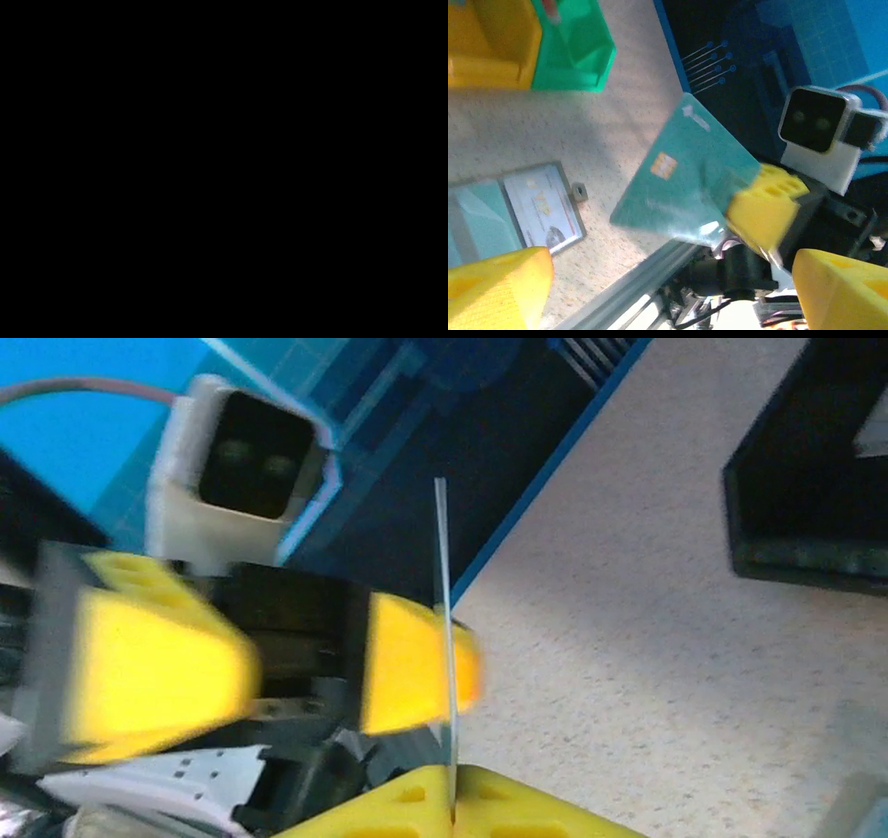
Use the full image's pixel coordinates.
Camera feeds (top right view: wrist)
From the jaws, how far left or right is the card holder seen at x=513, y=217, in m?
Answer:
left by 0.159 m
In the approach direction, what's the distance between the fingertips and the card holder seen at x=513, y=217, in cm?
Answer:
14.4 cm
